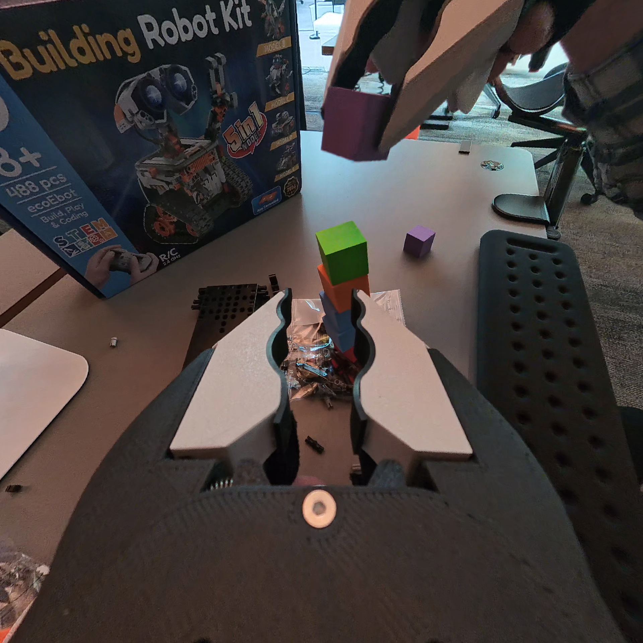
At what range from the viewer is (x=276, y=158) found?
14.35 inches

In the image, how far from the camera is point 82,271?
0.286 metres

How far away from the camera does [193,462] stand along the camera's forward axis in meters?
0.060

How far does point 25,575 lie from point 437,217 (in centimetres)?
50.5

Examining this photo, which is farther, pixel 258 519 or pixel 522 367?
pixel 522 367

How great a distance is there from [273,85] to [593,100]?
0.291 meters

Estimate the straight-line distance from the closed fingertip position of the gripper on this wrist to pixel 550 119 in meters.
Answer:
0.512

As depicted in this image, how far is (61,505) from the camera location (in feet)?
0.665

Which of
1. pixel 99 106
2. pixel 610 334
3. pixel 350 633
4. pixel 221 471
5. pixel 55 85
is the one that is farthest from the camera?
pixel 610 334

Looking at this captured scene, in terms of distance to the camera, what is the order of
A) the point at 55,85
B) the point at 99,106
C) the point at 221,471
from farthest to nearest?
the point at 99,106 > the point at 55,85 > the point at 221,471

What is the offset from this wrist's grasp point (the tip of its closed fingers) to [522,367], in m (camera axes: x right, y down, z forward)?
(0.169, 0.055, 0.076)

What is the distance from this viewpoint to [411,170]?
460 mm

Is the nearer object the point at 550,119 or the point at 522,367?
the point at 522,367

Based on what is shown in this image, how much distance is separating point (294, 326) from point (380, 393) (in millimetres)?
211

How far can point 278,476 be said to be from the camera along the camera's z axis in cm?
20.6

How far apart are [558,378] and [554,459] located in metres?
0.066

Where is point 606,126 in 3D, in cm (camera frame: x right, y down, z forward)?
(20.7, -14.1, 19.6)

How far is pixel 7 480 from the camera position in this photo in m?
0.215

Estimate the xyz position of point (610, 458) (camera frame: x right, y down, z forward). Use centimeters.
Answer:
(19.8, 9.4, 18.5)

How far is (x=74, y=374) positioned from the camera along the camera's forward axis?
0.263m

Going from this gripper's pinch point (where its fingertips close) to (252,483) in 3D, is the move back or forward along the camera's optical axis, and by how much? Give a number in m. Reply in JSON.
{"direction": "back", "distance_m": 0.096}

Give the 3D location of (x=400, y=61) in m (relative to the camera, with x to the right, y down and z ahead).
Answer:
(0.045, -0.149, 0.154)

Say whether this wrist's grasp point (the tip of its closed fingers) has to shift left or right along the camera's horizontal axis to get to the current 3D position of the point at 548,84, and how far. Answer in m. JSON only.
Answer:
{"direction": "right", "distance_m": 0.344}

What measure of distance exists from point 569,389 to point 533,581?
238 millimetres

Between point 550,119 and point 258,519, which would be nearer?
point 258,519

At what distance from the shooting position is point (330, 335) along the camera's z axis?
0.229 metres

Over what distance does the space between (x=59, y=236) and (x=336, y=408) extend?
30.3 cm
